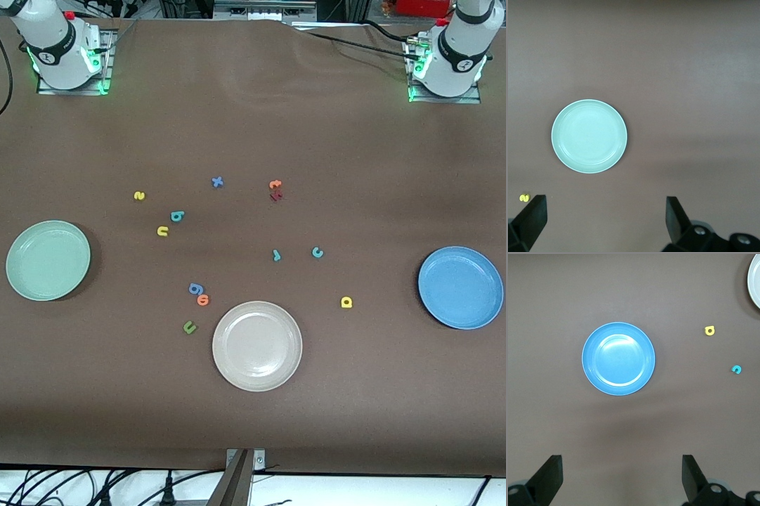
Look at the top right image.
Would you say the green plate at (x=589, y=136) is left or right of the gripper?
left

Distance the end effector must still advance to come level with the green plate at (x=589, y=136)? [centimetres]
roughly 39.3 centimeters

